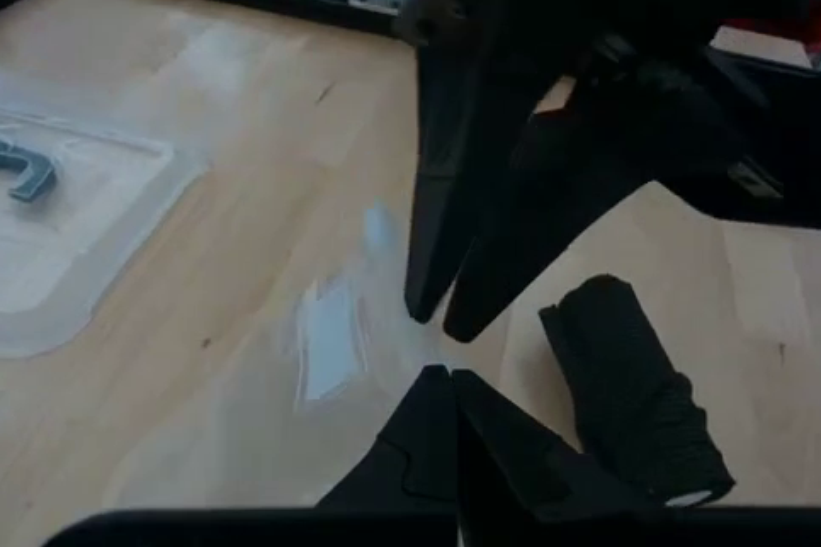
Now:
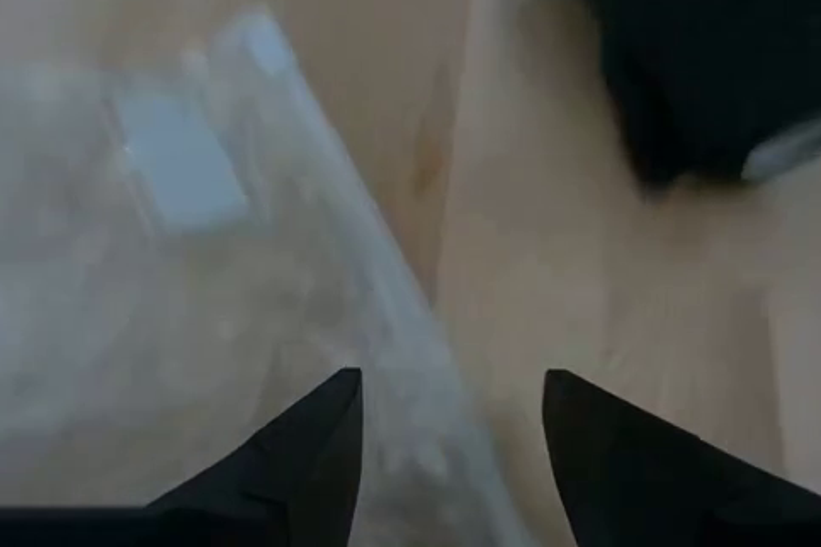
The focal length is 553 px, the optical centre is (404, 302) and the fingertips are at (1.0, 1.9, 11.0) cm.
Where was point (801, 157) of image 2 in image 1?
[692, 504]
